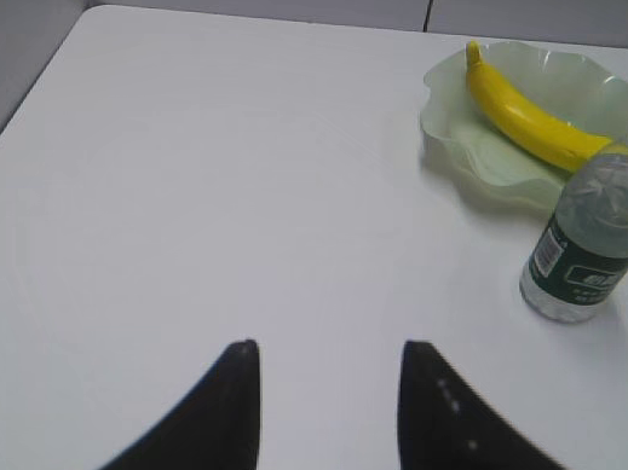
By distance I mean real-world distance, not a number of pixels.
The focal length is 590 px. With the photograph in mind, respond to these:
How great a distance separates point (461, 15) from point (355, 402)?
491 millimetres

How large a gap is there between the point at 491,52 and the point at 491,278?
9.52 inches

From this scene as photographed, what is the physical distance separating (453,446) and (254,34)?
0.645 m

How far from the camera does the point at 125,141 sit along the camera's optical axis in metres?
0.530

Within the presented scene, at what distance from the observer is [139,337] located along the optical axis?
39.7cm

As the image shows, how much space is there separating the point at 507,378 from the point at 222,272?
21.0 centimetres

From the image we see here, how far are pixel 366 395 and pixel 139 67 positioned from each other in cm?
41.6

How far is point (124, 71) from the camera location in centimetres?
60.2

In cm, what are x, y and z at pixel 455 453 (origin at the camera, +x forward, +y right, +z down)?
(7.9, 1.9, 2.9)

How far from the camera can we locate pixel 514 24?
2.249ft

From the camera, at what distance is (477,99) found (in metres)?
0.558

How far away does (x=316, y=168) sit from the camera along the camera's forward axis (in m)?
0.521

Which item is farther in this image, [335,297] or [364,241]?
[364,241]

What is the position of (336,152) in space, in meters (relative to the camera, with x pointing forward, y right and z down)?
(0.538, 0.021, -0.075)

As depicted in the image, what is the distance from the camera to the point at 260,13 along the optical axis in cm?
69.2

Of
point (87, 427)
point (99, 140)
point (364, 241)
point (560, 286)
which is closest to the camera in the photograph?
point (87, 427)

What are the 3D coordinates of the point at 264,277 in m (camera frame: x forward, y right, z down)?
(0.437, -0.036, 0.031)

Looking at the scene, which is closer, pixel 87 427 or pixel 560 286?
pixel 87 427

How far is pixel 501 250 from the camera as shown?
1.540 ft

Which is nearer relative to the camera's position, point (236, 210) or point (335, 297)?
point (335, 297)

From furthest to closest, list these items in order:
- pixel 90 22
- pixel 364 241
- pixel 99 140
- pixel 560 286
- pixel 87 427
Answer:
1. pixel 90 22
2. pixel 99 140
3. pixel 364 241
4. pixel 560 286
5. pixel 87 427

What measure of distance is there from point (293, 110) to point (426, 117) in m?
0.135

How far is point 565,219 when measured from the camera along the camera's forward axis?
0.376 meters
